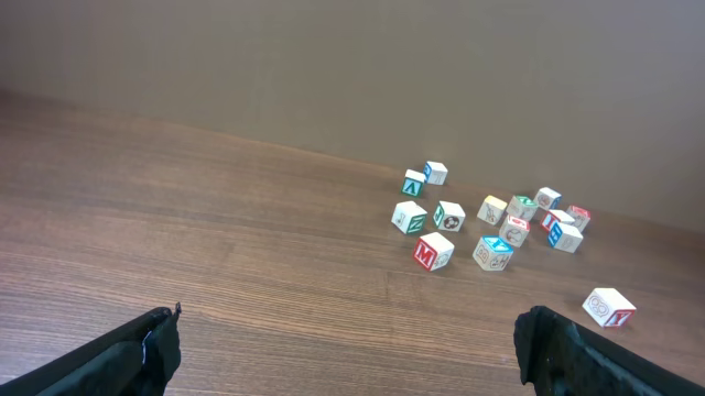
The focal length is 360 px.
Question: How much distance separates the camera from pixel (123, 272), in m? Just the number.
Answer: 0.307

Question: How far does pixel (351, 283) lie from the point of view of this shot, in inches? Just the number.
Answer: 14.2

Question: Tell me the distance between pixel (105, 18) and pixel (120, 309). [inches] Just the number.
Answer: 18.3

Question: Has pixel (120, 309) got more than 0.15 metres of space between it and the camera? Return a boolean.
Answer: True

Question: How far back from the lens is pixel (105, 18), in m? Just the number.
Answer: 0.518

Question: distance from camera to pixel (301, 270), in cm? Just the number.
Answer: 36.2

